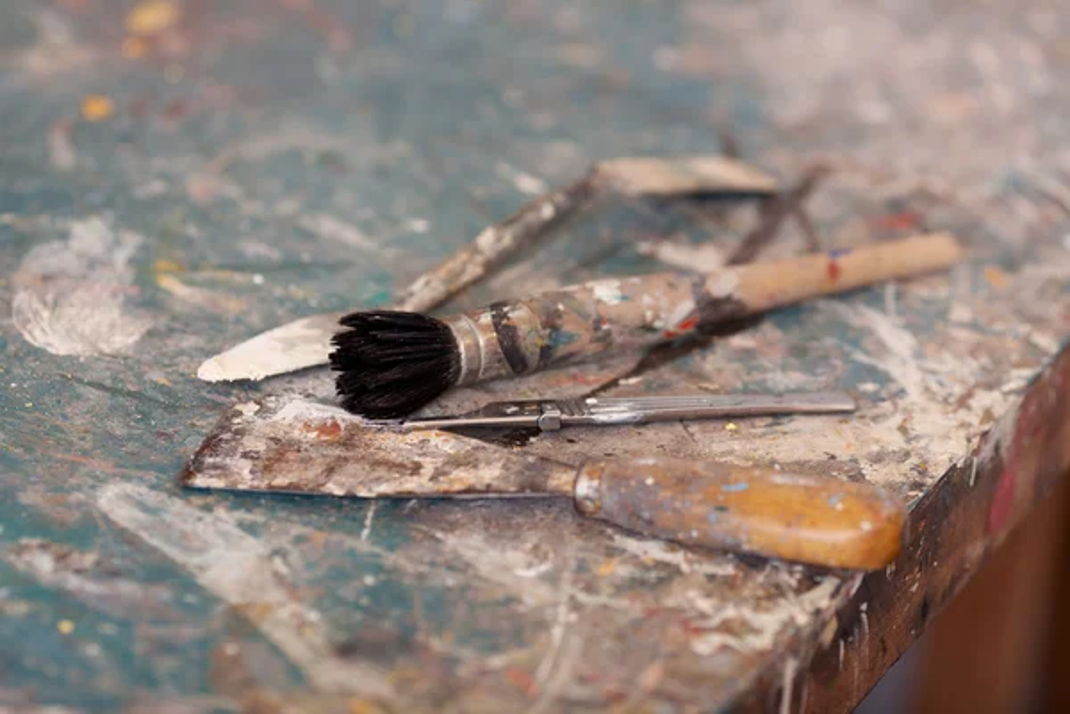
- distance camera to the paint-stained brush handle at (671, 306): 22.2 inches
- estimated 3D distance, the paint-stained brush handle at (671, 306) to the flat metal blade at (359, 457): 5.2 inches
- depth reading for the flat metal blade at (359, 457): 19.2 inches
- line length the surface at (368, 345) to the surface at (457, 218): 6.3 inches
- sensor-to-surface at (708, 377) distance: 22.0 inches
- distance between the surface at (191, 425) and the surface at (708, 377): 6.7 inches
